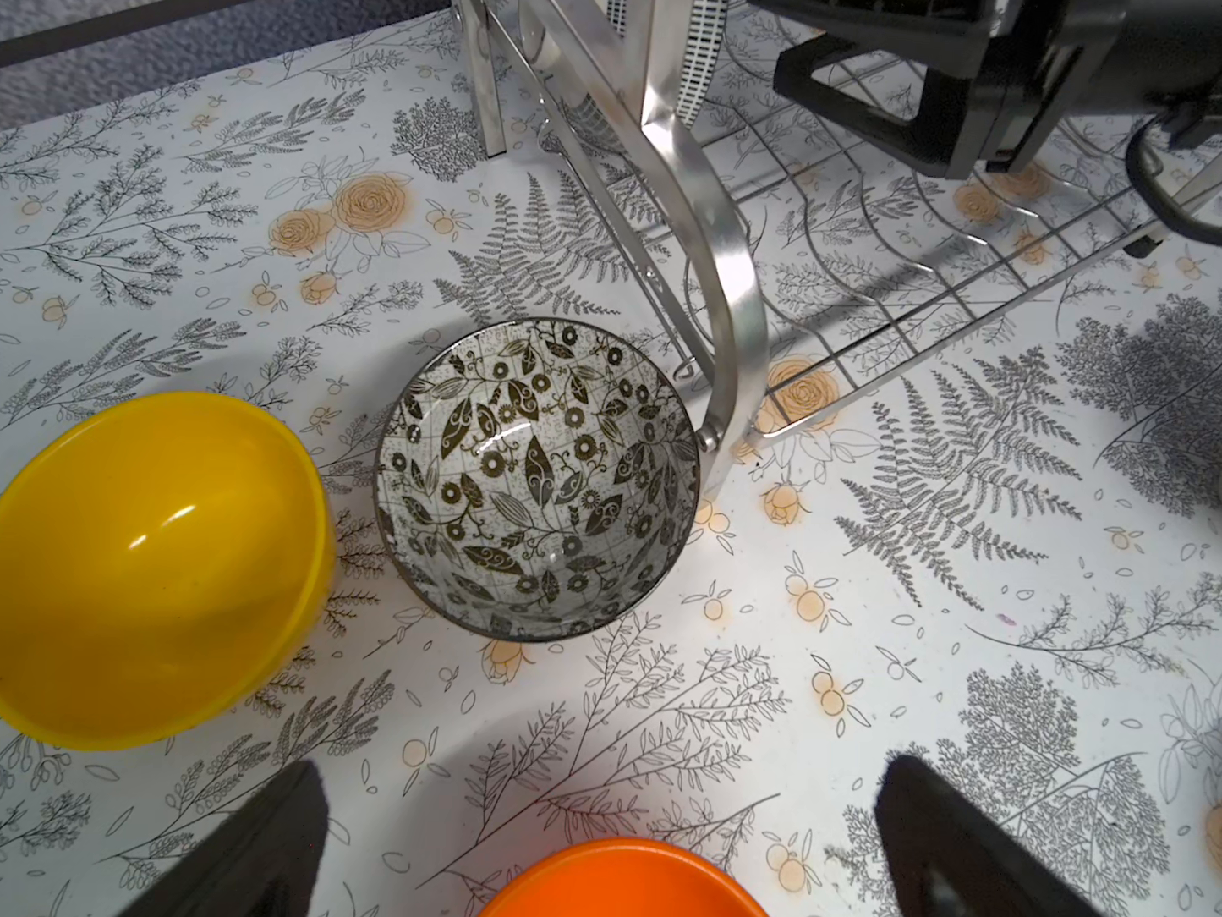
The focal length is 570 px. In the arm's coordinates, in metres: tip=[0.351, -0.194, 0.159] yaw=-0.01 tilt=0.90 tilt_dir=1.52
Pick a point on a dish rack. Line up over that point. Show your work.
Dish rack: pixel (734, 308)
Spot straight below the gripper: (579, 759)
Error right in the picture ≈ 0.037 m
Error up in the picture ≈ 0.103 m
Picture right, in the arm's axes = (cos(yaw), sin(yaw)) = (cos(-0.01), sin(-0.01)) = (1.000, -0.010)
Picture up, in the arm's axes = (-sin(yaw), cos(yaw)) = (0.010, 1.000)
Move = error right × picture right + error up × picture up = 0.037 × (1.000, -0.010) + 0.103 × (0.010, 1.000) = (0.038, 0.103) m
Target = tip + move = (0.351, -0.194) + (0.038, 0.103) = (0.389, -0.091) m
Length of the move = √(0.038² + 0.103²) = 0.110 m
Lined up to begin with (within 0.02 m)? 0.110 ≥ 0.02, so no
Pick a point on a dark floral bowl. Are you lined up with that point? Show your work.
Dark floral bowl: pixel (536, 479)
Spot straight below the gripper: (579, 759)
Error right in the picture ≈ -0.021 m
Error up in the picture ≈ 0.107 m
Picture right, in the arm's axes = (cos(yaw), sin(yaw)) = (cos(-0.01), sin(-0.01)) = (1.000, -0.010)
Picture up, in the arm's axes = (-sin(yaw), cos(yaw)) = (0.010, 1.000)
Move = error right × picture right + error up × picture up = -0.021 × (1.000, -0.010) + 0.107 × (0.010, 1.000) = (-0.020, 0.107) m
Target = tip + move = (0.351, -0.194) + (-0.020, 0.107) = (0.331, -0.087) m
Length of the move = √((-0.020)² + 0.107²) = 0.109 m
Lined up (within 0.02 m)? 0.109 ≥ 0.02, so no
